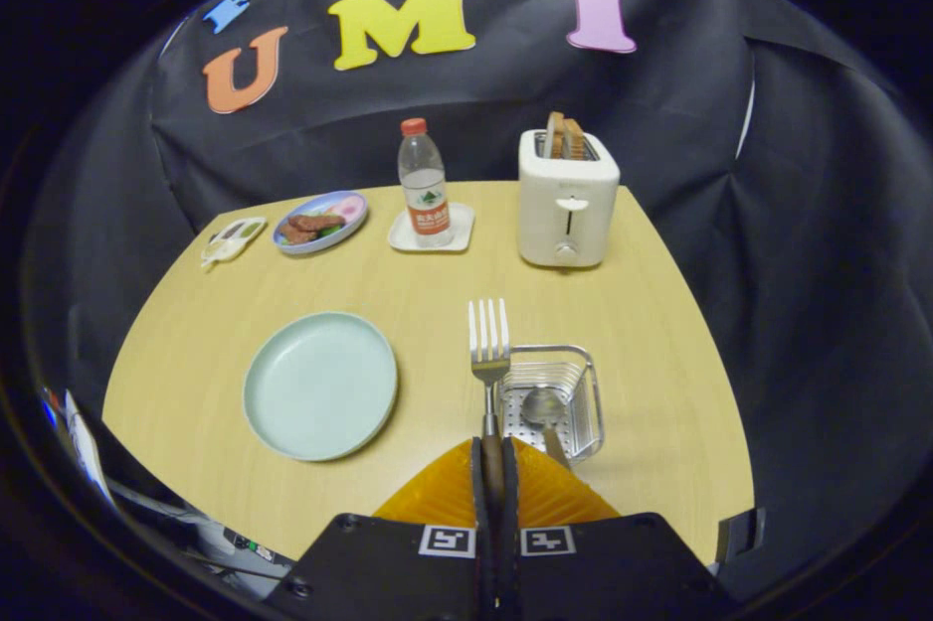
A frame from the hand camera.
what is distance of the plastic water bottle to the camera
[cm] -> 37.6 centimeters
